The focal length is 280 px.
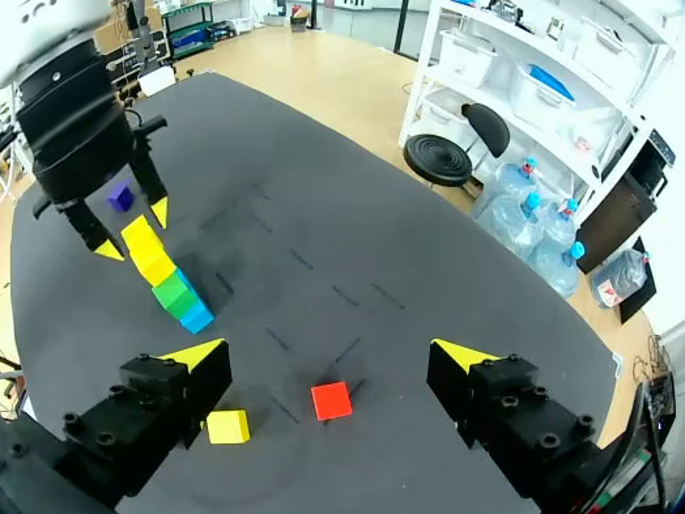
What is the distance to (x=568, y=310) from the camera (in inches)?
12.15

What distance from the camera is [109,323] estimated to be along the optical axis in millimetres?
241

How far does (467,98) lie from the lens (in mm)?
1270

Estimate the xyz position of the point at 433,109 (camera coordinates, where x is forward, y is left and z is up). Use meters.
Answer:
(1.285, -0.496, 0.795)

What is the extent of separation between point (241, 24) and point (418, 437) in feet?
15.24

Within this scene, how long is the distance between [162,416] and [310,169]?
38.3cm

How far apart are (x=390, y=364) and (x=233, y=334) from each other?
6.42 inches

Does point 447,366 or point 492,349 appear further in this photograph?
point 492,349

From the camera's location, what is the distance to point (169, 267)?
217 mm

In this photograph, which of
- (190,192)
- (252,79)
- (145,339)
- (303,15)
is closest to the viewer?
(145,339)

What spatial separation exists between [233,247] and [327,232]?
117 mm

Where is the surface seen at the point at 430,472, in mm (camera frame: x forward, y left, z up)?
(203, -88, -217)

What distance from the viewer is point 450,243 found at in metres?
0.35

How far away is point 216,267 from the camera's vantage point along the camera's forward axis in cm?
29.9

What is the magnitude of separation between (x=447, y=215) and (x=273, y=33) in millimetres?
4164

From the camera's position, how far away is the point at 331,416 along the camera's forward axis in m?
0.20

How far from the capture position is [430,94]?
1.35m

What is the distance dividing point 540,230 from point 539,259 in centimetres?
11.8

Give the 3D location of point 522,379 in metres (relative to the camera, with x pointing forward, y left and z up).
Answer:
(0.062, -0.052, -0.036)

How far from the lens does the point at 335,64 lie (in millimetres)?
2272

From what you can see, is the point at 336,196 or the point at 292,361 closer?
the point at 292,361

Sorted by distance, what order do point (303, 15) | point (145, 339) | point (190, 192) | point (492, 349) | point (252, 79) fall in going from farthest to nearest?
1. point (303, 15)
2. point (252, 79)
3. point (190, 192)
4. point (492, 349)
5. point (145, 339)

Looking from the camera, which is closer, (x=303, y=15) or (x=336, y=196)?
(x=336, y=196)
